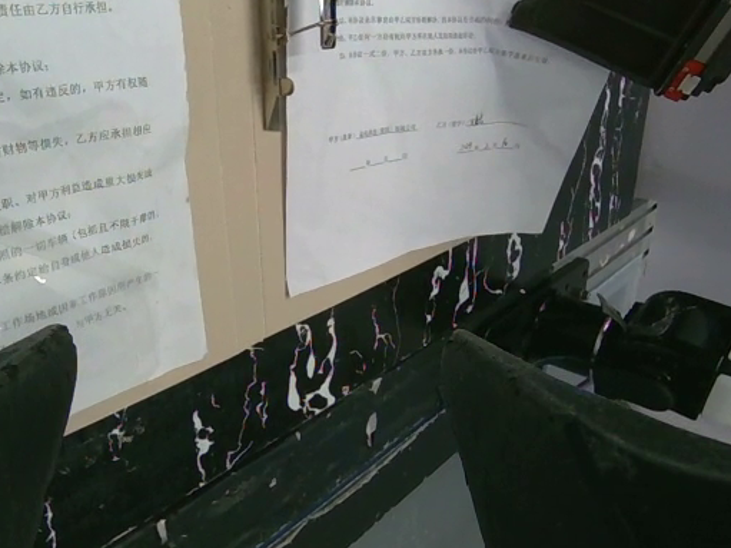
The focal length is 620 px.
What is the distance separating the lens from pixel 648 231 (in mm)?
797

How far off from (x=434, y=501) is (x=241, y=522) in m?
0.232

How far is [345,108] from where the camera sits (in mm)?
318

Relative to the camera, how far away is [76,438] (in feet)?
0.794

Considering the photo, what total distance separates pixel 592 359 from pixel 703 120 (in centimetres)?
34.8

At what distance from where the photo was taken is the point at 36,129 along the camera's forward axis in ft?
0.641

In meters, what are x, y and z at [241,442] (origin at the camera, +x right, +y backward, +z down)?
(-0.066, -0.323, 0.090)

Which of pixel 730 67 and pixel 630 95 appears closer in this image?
pixel 730 67

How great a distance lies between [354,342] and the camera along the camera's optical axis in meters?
0.382

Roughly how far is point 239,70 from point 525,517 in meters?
0.213

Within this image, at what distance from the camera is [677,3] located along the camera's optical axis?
32.0 centimetres

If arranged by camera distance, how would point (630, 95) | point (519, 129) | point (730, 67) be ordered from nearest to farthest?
point (730, 67) → point (519, 129) → point (630, 95)

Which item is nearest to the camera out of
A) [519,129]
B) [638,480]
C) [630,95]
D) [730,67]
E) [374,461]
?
[638,480]

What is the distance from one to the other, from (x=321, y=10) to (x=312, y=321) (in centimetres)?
16.0

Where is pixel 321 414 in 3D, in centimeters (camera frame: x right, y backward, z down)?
(-2.8, -37.5, 8.4)

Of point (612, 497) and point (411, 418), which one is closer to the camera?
point (612, 497)

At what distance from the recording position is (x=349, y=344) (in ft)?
1.241

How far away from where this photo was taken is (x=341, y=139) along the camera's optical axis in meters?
0.322

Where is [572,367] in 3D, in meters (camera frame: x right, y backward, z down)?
(0.171, -0.554, 0.078)

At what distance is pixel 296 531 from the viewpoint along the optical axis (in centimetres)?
38.1

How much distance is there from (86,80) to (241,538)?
0.856 feet

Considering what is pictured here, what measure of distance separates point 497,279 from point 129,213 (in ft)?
1.131

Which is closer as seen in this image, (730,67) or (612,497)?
(612,497)
